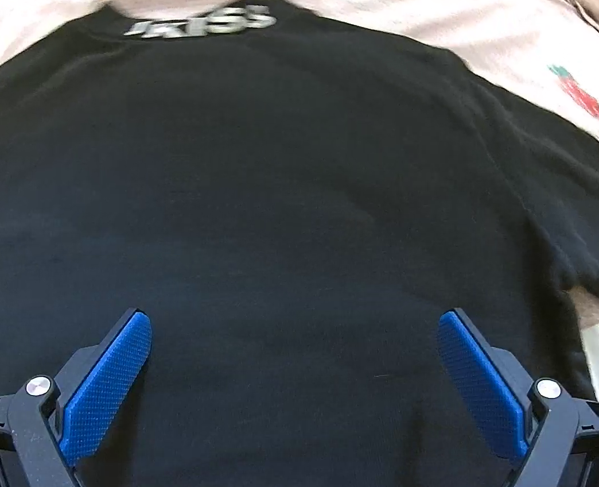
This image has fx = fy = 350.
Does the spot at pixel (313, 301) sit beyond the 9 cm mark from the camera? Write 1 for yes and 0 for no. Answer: 1
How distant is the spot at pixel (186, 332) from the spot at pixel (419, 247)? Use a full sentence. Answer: In the real scene, the spot at pixel (419, 247) and the spot at pixel (186, 332) are separated by 10.0 cm, point to point.
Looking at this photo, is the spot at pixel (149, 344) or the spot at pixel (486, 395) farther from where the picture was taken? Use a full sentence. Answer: Of the spot at pixel (149, 344) and the spot at pixel (486, 395), the more remote from the camera is the spot at pixel (149, 344).
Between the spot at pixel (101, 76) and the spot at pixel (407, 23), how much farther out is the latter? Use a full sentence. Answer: Relative to the camera, the spot at pixel (407, 23) is deeper than the spot at pixel (101, 76) by 6.0 cm.
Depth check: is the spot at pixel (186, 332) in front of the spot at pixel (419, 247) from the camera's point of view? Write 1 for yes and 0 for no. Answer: 1
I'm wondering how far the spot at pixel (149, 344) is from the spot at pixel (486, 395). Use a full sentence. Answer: Between the spot at pixel (486, 395) and the spot at pixel (149, 344), the distance is 10.7 cm.
